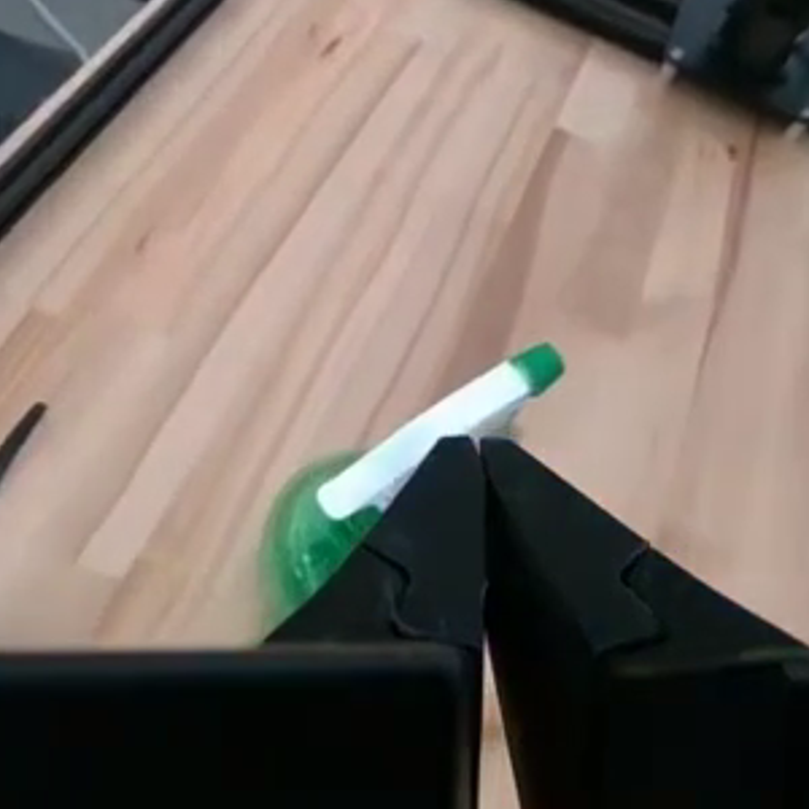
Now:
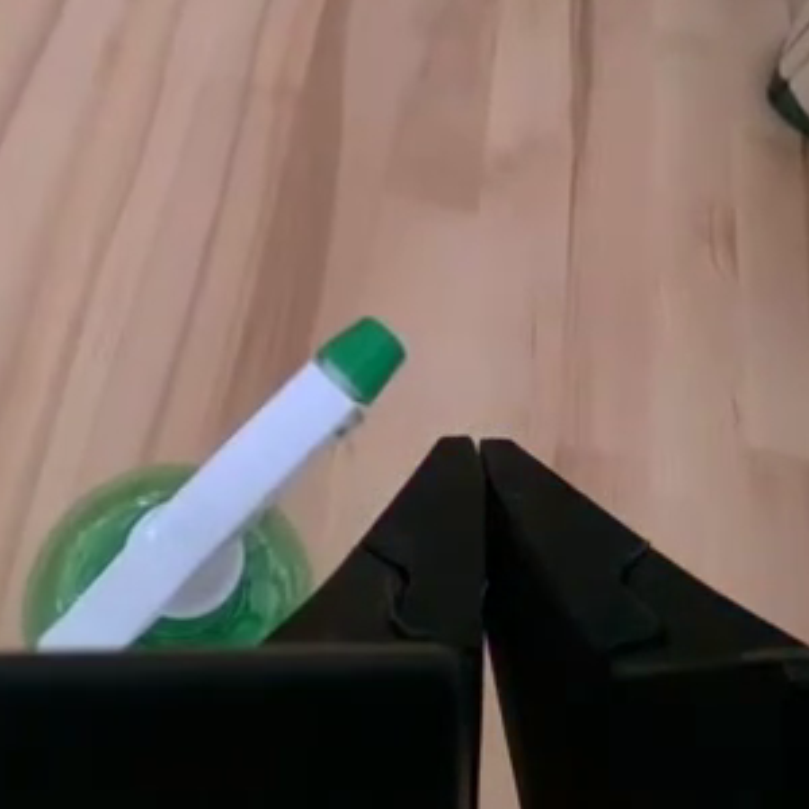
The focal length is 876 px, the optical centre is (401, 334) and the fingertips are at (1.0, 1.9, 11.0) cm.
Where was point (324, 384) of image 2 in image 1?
[512, 376]
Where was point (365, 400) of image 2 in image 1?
[535, 393]
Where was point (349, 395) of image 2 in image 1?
[525, 384]
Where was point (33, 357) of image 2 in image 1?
[290, 369]
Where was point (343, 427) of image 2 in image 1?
[515, 408]
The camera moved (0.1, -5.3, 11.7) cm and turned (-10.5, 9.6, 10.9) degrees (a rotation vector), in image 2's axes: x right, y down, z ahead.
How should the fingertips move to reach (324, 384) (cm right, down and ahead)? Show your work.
Same point in image 1: (512, 376)
Lens distortion: small
Corrected for the turn = (512, 376) rotated by (10.5, -9.6, -10.9) degrees = (356, 208)
Parallax in y = 208 − 384 = -176 px
Pixels from centre = 208 − 334 = -126 px
Depth = (focal length × move down − pixels from centre × move ahead) ÷ parallax = (876 × (-5.3) − (-126) × 11.7) ÷ (-176) = (-4642.8 − (-1474.2)) ÷ (-176) = -3168.6 ÷ (-176) = 18.0 cm
Right of the camera = (x − centre x) × depth ÷ focal length = (324 − 401) × 18.0 ÷ 876 = -1.6 cm
Down from the camera = (y − centre y) × depth ÷ focal length = (384 − 334) × 18.0 ÷ 876 = 1.0 cm
Offset = (right, down, depth) − fingertips = (-1.6, 1.0, 18.0) − (1.0, 1.9, 11.0) = (-2.6, -0.9, 7.0) cm
Would closing now pinch that exact spot? no
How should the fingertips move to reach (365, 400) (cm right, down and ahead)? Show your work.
Same point in image 1: (535, 393)
Lens distortion: small
Corrected for the turn = (535, 393) rotated by (10.5, -9.6, -10.9) degrees = (381, 220)
Parallax in y = 220 − 400 = -180 px
Pixels from centre = 220 − 334 = -114 px
Depth = (focal length × move down − pixels from centre × move ahead) ÷ parallax = (876 × (-5.3) − (-114) × 11.7) ÷ (-180) = (-4642.8 − (-1333.8)) ÷ (-180) = -3309 ÷ (-180) = 18.4 cm
Right of the camera = (x − centre x) × depth ÷ focal length = (365 − 401) × 18.4 ÷ 876 = -0.8 cm
Down from the camera = (y − centre y) × depth ÷ focal length = (400 − 334) × 18.4 ÷ 876 = 1.4 cm
Offset = (right, down, depth) − fingertips = (-0.8, 1.4, 18.4) − (1.0, 1.9, 11.0) = (-1.8, -0.5, 7.4) cm
Would closing now pinch that exact spot? no
